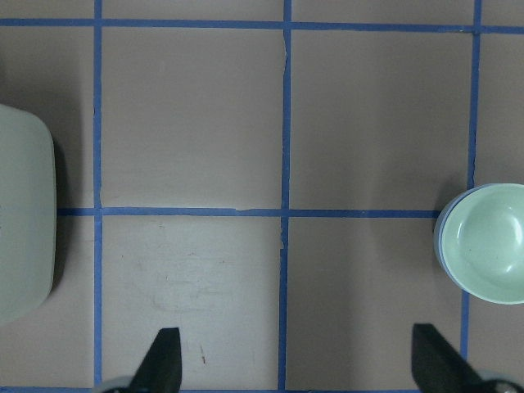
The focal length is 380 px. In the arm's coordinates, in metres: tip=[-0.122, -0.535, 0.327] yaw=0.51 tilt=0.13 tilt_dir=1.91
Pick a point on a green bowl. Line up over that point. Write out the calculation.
Green bowl: pixel (490, 255)
Going straight down, the gripper lands at: (270, 245)
Gap right in the picture ≈ 0.281 m
Gap up in the picture ≈ -0.018 m
Picture right, in the arm's axes = (cos(yaw), sin(yaw)) = (cos(0.51), sin(0.51)) = (0.873, 0.488)
Picture up, in the arm's axes = (-sin(yaw), cos(yaw)) = (-0.488, 0.873)
Move = gap right · picture right + gap up · picture up = 0.281 · (0.873, 0.488) + (-0.018) · (-0.488, 0.873) = (0.254, 0.121) m
Target = tip + move = (-0.122, -0.535) + (0.254, 0.121) = (0.132, -0.414) m
Length of the move = √(0.254² + 0.121²) = 0.281 m
Lined up before the move (within 0.02 m)? 0.281 ≥ 0.02, so no
